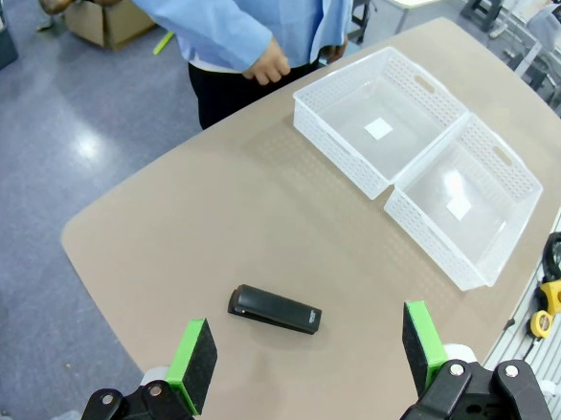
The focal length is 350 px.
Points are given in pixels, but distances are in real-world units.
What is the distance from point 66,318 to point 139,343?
3.529 ft

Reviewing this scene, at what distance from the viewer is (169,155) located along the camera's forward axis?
1.782 feet

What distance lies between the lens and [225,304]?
1.482 feet

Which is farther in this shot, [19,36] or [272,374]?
[19,36]

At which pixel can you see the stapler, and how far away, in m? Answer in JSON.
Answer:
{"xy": [275, 309], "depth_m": 0.409}

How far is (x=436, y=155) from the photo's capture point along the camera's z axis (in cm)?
60.2

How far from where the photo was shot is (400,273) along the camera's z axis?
50.7 centimetres

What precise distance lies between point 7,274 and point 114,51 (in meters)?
1.505

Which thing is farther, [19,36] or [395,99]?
[19,36]

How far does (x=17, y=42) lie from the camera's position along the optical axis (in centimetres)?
195.0

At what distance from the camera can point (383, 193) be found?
56.6cm

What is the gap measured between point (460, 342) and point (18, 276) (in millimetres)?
1648

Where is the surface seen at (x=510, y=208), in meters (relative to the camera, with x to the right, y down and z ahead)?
(0.468, -0.008, 0.600)

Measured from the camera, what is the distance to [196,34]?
0.508 meters

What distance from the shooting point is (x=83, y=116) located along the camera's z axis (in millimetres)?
1666

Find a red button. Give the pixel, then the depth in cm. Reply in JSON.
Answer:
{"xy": [555, 294], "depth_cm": 61.7}

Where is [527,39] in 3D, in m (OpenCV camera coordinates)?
(2.542, -1.785, 2.621)

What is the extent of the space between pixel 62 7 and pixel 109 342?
73.98 inches

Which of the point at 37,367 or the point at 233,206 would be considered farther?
the point at 37,367
